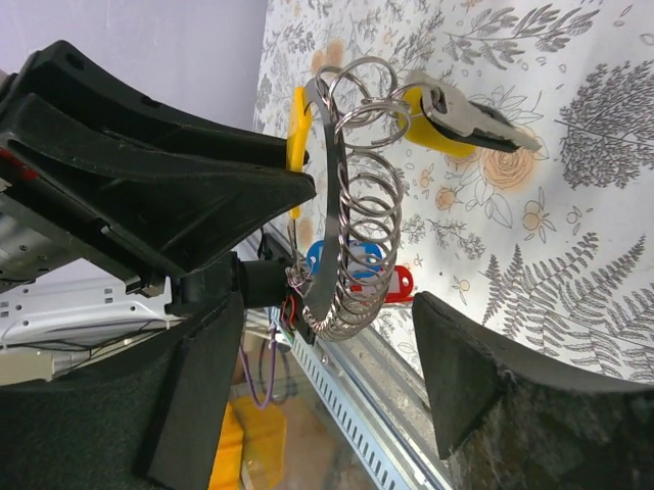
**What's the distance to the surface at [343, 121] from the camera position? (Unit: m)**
0.119 m

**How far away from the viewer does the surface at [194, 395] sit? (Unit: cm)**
9.4 cm

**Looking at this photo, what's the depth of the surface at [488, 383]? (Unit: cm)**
7.8 cm

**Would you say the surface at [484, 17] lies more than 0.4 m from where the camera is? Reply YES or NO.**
NO

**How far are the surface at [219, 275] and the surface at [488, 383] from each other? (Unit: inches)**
16.2 in

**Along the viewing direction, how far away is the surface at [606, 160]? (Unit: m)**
0.201 m

